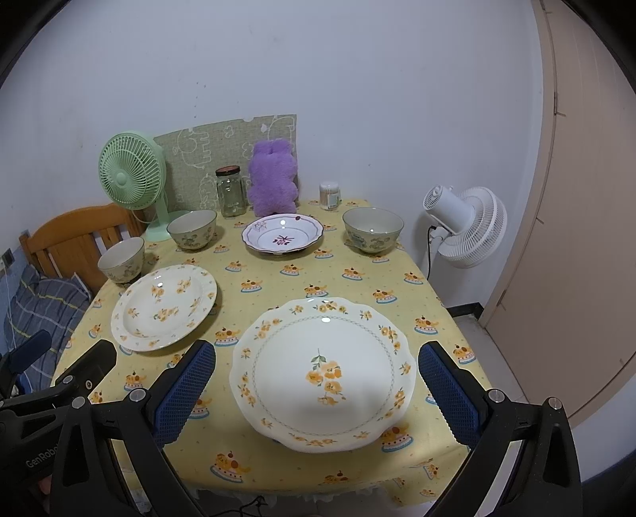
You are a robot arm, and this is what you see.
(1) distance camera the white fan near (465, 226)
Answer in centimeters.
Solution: Depth: 64.6cm.
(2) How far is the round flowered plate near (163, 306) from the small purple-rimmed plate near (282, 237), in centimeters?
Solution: Somewhere around 29.8cm.
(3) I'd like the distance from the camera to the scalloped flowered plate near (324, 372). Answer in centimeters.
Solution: It's 28.3cm away.
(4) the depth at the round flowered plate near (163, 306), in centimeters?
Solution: The camera is 37.3cm from the round flowered plate near (163, 306).
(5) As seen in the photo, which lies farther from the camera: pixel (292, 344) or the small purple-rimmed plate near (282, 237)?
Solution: I think the small purple-rimmed plate near (282, 237).
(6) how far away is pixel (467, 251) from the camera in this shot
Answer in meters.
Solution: Estimated at 0.623m.
